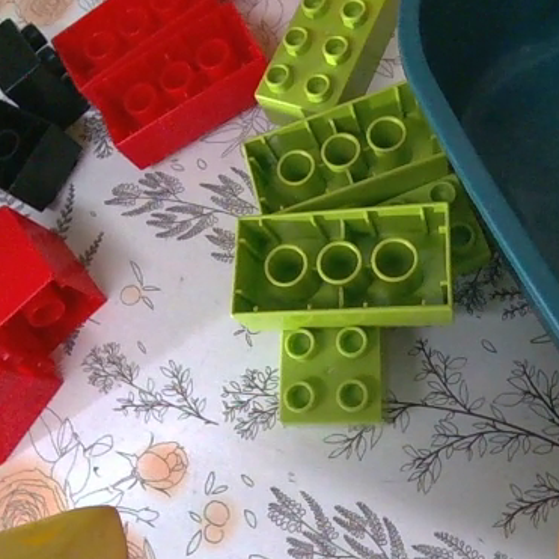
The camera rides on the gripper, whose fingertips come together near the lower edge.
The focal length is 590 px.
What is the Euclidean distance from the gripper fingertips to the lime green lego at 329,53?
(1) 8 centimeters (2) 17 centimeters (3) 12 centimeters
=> (2)
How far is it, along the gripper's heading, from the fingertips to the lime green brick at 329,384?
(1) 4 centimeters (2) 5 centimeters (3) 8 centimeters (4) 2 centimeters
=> (3)
